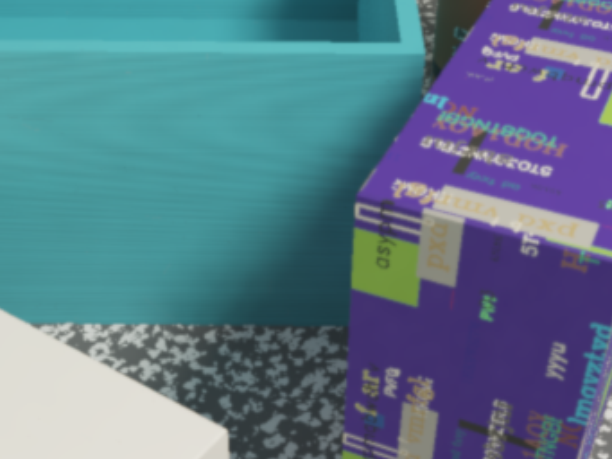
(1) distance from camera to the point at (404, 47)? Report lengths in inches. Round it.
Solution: The camera sees the point at (404, 47) at a depth of 15 in.
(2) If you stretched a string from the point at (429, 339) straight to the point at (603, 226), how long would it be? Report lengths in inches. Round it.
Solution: The distance separating the point at (429, 339) and the point at (603, 226) is roughly 2 in.
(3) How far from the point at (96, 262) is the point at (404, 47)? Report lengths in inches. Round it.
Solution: The Euclidean distance from the point at (404, 47) to the point at (96, 262) measures 6 in.
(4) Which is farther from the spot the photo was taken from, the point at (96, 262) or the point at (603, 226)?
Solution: Of the pair the point at (96, 262) and the point at (603, 226), the one farther out is the point at (96, 262).
